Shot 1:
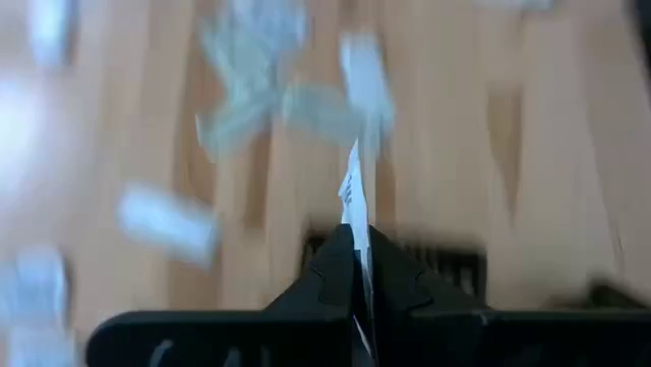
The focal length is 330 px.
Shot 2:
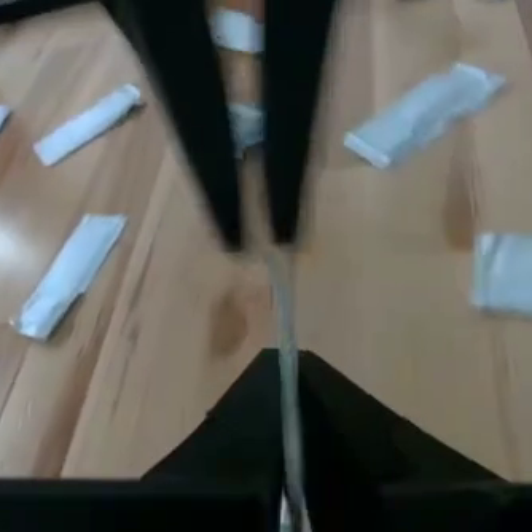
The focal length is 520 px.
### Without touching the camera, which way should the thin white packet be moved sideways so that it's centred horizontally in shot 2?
left

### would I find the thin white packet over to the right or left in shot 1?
left

